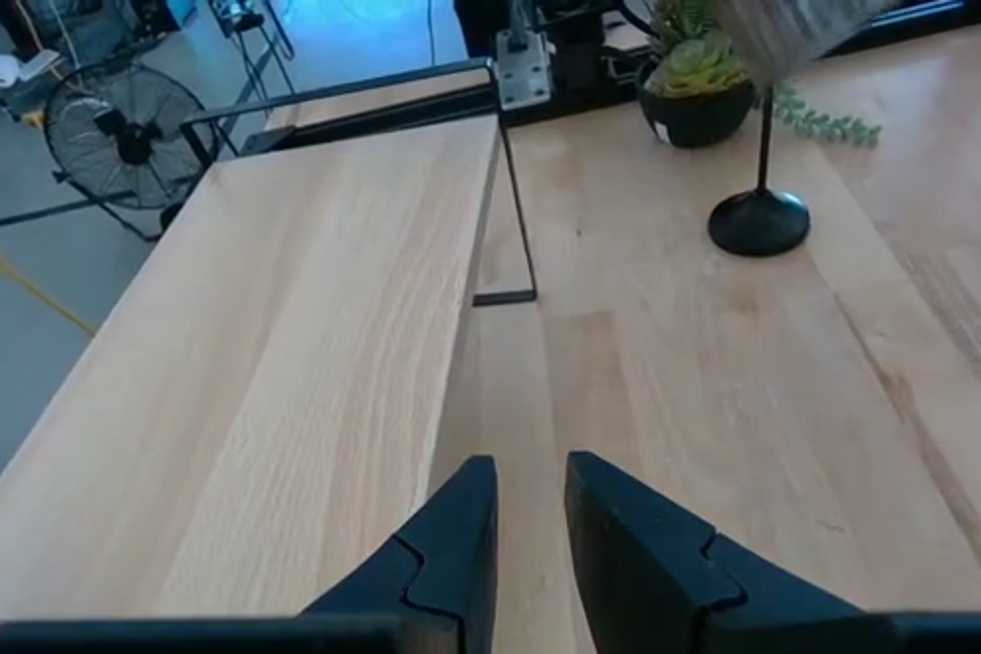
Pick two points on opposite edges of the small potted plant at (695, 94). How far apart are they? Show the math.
Real span ≈ 8.5 cm
Edges: (672, 47), (718, 140)
Apparent span = √((718 − 672)² + (140 − 47)²) = 104 px
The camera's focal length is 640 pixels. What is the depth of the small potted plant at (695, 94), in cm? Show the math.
Depth = focal length × real span ÷ apparent span = 640 × 8.5 ÷ 104 = 52.3 cm
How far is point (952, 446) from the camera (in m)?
0.33
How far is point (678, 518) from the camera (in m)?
0.08
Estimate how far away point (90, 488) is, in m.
0.26
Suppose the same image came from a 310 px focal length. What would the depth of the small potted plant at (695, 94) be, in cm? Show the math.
Depth = focal length × real span ÷ apparent span = 310 × 8.5 ÷ 104 = 25.3 cm
